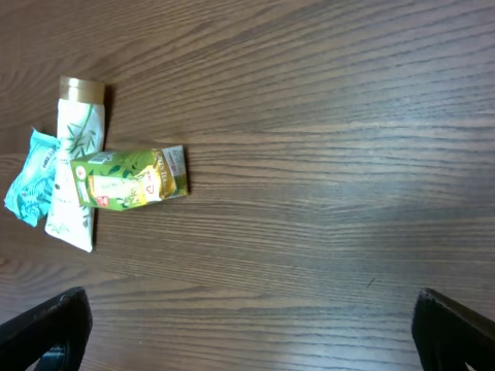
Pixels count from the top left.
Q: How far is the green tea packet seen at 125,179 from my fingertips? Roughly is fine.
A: 28 centimetres
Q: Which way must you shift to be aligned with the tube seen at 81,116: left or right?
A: left
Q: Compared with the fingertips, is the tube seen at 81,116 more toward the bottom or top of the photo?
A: top
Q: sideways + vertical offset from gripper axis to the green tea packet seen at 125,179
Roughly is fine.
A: 13 centimetres to the left; 7 centimetres down
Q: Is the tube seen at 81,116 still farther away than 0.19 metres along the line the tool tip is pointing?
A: yes
